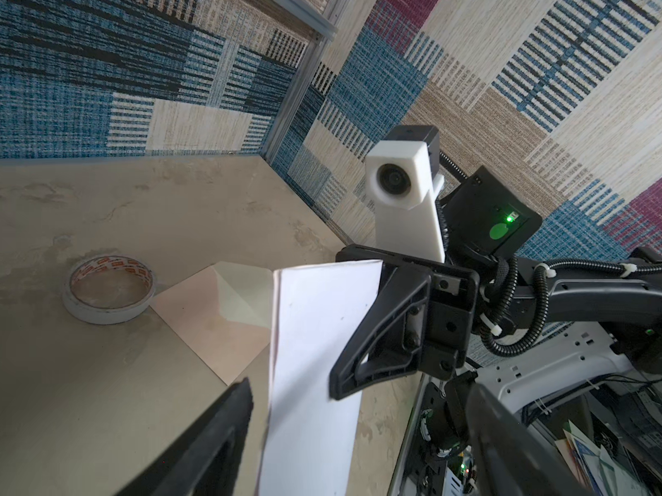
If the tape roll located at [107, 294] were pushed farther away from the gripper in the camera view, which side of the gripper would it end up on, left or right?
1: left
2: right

1: left

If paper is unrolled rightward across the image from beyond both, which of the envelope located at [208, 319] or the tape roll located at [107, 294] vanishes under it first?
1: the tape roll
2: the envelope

1: the tape roll

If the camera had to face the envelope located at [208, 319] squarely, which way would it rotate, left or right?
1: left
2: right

1: left

